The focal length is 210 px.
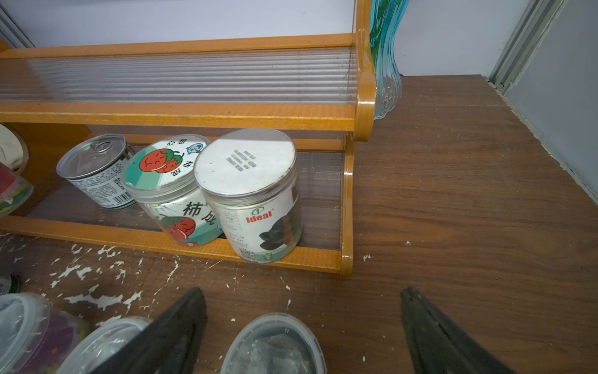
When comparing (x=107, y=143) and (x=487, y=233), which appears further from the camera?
(x=107, y=143)

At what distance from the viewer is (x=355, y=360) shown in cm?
18.4

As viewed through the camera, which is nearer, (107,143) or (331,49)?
(331,49)

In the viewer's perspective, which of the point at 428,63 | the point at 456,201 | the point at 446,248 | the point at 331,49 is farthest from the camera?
the point at 428,63

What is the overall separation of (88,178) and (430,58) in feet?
2.081

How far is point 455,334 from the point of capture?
6.6 centimetres

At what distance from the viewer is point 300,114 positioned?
0.461 feet

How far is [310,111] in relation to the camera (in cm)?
14.3

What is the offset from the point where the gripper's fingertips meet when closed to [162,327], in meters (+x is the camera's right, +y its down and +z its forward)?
(-0.047, -0.005, -0.024)

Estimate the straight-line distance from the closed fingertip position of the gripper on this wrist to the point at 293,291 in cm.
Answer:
13.9

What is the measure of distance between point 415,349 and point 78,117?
25.7 cm

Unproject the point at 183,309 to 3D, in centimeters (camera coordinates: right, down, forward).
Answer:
(-4.6, 4.7, 8.3)

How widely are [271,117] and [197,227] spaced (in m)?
0.141

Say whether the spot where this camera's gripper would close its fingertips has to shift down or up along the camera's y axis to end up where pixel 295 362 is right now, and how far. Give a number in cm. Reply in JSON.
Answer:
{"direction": "down", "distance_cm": 6.1}

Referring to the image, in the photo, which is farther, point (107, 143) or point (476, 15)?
point (476, 15)

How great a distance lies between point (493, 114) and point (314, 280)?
429 mm

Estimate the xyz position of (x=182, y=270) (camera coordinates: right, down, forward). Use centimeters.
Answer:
(-13.6, 9.5, 24.3)

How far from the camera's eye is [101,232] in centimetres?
25.5

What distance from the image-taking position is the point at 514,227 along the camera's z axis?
0.809ft

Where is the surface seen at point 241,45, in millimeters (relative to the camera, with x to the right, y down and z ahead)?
(-63, -138, 227)

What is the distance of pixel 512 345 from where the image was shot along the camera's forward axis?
0.599 ft

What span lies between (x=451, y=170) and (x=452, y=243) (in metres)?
0.115

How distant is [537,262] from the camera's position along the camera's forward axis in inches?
8.74

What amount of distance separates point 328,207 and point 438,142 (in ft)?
0.721

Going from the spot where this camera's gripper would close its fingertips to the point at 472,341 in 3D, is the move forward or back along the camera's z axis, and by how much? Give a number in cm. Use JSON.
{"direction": "back", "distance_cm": 3.1}

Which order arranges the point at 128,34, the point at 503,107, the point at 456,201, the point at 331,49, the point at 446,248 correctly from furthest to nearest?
the point at 128,34 → the point at 503,107 → the point at 456,201 → the point at 446,248 → the point at 331,49

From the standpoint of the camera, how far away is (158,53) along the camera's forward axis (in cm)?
23.4
